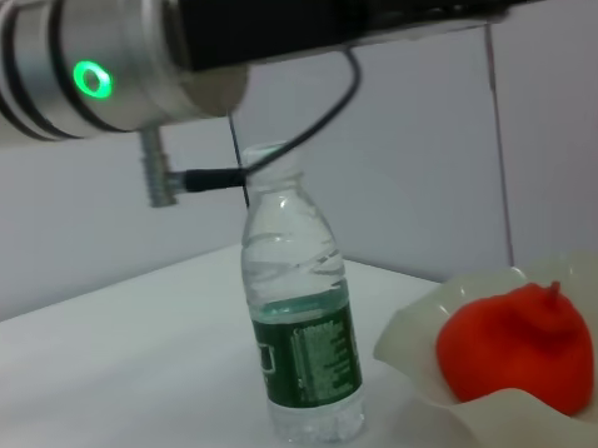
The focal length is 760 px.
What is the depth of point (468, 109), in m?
0.594
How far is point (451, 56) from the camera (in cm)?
59.4
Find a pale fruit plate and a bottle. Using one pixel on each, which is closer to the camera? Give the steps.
Pale fruit plate: pixel (528, 436), depth ≈ 35.9 cm
Bottle: pixel (292, 263), depth ≈ 41.3 cm
Depths: 35.9 < 41.3
Closer: pale fruit plate
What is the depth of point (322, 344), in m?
0.422
